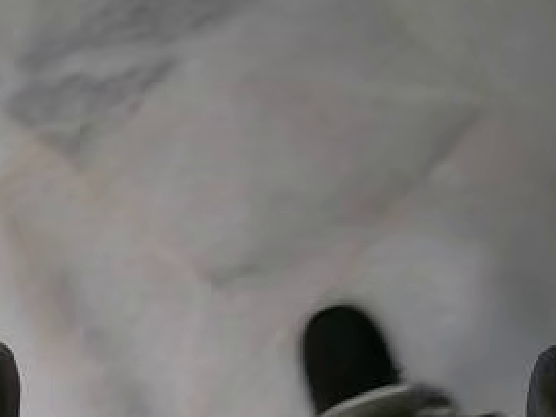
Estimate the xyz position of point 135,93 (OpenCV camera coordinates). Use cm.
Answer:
(-11.4, -9.1, 67.4)

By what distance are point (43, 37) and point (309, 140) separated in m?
0.229

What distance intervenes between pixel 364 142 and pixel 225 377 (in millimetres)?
214

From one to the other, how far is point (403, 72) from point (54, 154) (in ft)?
0.930

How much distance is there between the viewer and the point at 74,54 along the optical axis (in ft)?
2.222

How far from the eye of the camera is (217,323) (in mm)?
654

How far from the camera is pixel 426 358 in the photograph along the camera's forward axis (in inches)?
25.60

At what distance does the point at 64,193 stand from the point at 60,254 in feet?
0.162

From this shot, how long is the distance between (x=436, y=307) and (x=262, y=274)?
5.41 inches

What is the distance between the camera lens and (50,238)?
0.663m

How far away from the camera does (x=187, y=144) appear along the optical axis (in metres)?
0.669

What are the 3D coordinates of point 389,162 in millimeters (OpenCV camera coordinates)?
(86, -34, 666)

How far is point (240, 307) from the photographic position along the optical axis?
655 millimetres

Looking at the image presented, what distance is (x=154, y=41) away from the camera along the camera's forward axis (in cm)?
67.7

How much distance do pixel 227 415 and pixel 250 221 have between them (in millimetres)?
155

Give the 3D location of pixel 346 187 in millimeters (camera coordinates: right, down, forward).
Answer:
(53, -15, 664)

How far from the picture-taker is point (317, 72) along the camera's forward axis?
0.673 meters

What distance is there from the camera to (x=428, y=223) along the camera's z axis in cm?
66.1
